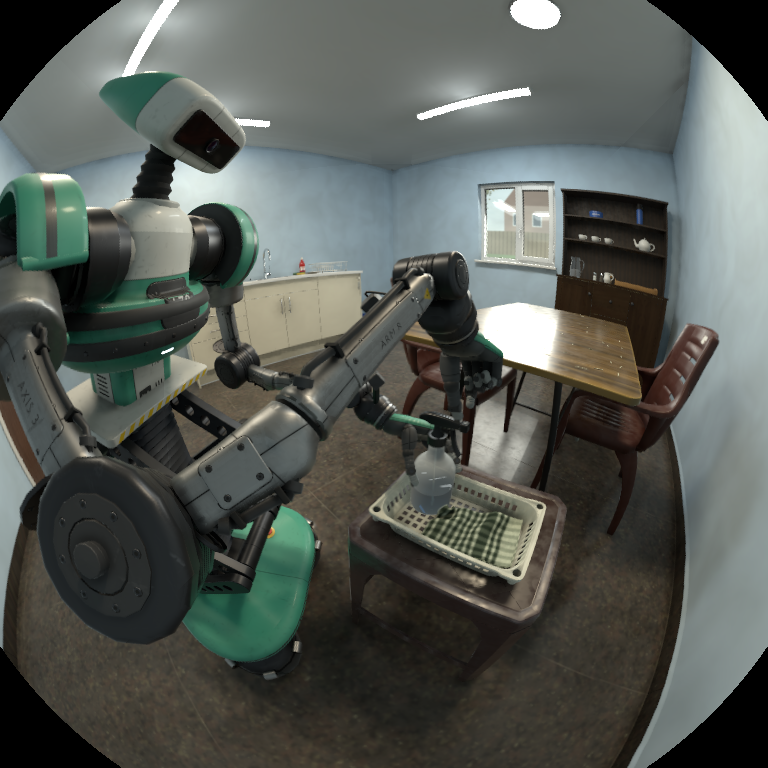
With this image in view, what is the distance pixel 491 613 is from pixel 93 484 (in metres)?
0.491

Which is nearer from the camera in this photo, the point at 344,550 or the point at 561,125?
the point at 344,550

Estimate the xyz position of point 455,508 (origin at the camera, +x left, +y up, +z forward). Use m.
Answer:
(-0.143, -0.250, 0.512)

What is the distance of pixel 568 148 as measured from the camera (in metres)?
1.867

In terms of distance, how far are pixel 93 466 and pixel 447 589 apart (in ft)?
1.549

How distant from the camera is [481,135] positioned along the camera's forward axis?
2190 millimetres

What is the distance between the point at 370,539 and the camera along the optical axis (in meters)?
0.465

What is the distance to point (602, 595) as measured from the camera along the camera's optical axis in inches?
22.96

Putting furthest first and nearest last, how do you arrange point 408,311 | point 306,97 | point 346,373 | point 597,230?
point 597,230 > point 306,97 > point 408,311 > point 346,373

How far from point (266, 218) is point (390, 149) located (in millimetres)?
1884

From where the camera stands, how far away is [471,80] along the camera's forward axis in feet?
3.921

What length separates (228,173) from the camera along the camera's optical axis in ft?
7.199

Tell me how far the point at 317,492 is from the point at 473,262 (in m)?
3.384

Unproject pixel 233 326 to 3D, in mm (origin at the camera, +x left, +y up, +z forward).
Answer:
(348, 133, 575)

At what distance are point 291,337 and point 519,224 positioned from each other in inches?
119.77

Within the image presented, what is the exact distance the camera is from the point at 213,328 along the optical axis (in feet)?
7.426

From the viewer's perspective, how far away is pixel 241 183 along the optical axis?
2.353 meters

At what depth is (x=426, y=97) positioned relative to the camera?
1.545 metres

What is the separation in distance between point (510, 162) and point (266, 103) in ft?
9.197

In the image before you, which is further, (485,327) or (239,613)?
(485,327)

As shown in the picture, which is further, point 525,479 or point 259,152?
point 259,152

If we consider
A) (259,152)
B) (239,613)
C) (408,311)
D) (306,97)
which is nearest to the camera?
(408,311)

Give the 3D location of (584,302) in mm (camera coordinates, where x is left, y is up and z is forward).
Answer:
(-1966, 799, 2180)
